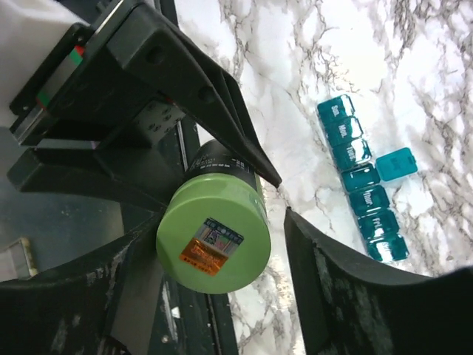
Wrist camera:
(1) Across the image, toward the teal pill organizer at (362, 181), which way does the green lid need to go? Left or right?
Solution: Right
(2) Would you say the teal pill organizer at (362, 181) is narrower than 0.9 centimetres? (Y/N)
Solution: N
(3) Does the teal pill organizer at (362, 181) lie closer to the camera than the green lid, or farther from it?
Solution: Farther
